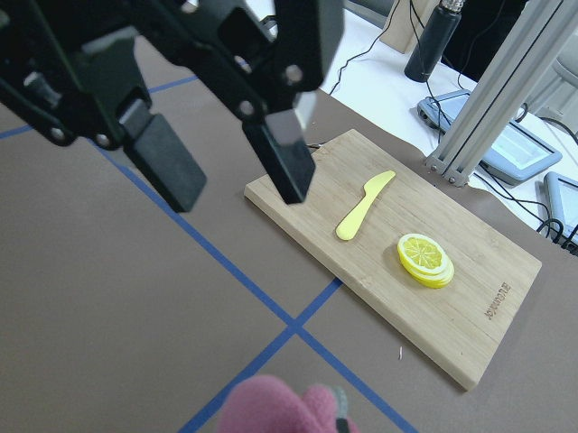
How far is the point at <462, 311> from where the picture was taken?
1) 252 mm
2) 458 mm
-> 2
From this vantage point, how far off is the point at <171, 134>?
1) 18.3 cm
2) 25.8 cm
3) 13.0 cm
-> 1
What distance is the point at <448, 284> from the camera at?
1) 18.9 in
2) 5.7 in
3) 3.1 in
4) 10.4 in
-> 1
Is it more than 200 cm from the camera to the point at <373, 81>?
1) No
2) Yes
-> 1
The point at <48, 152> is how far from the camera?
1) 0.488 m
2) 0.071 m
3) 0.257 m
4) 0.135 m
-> 1
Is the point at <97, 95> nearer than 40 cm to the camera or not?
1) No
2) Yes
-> 2
